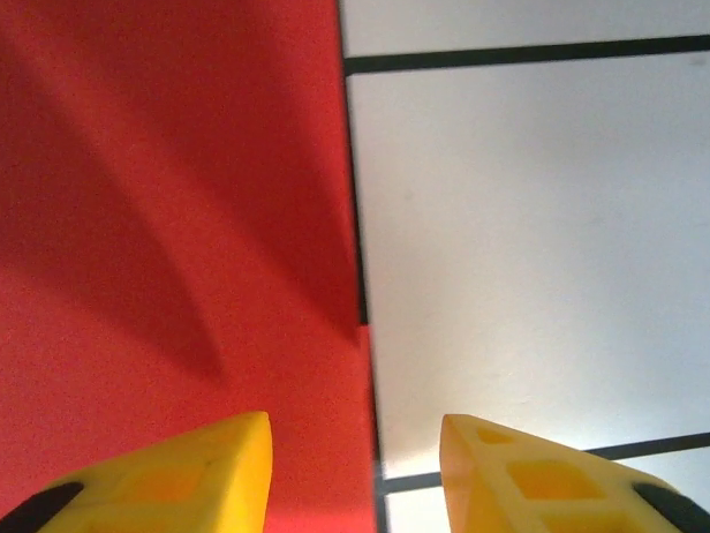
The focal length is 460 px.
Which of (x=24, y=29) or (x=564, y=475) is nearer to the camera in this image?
(x=564, y=475)

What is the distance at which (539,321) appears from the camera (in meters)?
0.112

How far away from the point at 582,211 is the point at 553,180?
0.42 inches

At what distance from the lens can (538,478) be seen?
2.87 inches

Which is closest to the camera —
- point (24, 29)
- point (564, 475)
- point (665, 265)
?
point (564, 475)

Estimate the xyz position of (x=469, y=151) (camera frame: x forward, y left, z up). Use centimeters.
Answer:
(10.6, -2.6, 2.7)

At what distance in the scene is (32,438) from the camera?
0.102 meters

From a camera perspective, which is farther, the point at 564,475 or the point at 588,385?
the point at 588,385

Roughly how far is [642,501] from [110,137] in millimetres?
115

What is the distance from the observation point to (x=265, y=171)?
0.101 m

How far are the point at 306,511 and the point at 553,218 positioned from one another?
0.306ft

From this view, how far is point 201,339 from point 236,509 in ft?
0.148

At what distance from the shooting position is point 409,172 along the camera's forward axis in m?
0.105

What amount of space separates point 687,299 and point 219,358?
11.7 centimetres

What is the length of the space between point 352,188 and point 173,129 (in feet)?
0.135

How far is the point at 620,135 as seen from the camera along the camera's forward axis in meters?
0.109

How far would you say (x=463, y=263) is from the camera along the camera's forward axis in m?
0.109

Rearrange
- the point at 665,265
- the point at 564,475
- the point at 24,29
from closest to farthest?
the point at 564,475 → the point at 24,29 → the point at 665,265

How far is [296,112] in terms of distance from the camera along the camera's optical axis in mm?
101

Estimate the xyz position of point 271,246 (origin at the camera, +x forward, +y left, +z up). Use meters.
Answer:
(0.103, 0.019, 0.005)

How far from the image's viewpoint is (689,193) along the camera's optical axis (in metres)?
0.113

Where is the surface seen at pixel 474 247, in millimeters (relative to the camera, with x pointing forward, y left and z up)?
(108, -28, 5)

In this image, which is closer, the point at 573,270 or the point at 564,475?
the point at 564,475
